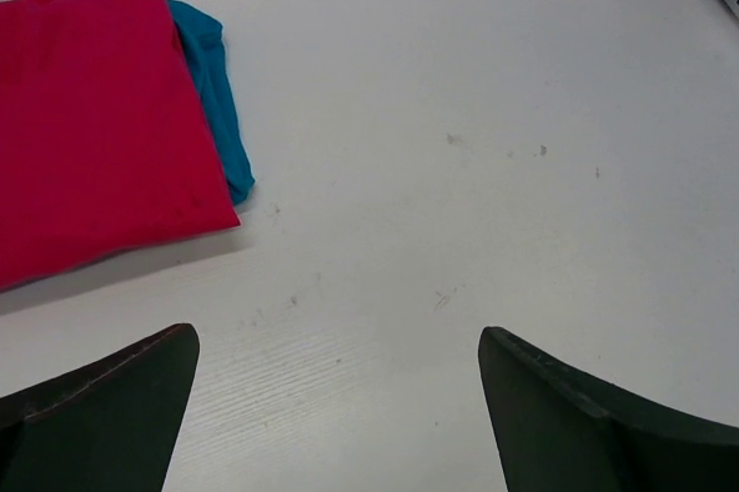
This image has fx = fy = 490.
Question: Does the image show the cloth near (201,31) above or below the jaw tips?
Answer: Above

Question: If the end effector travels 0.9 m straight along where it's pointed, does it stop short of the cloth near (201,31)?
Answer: No

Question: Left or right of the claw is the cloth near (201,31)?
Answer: Left

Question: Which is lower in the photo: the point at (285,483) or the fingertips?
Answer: The point at (285,483)

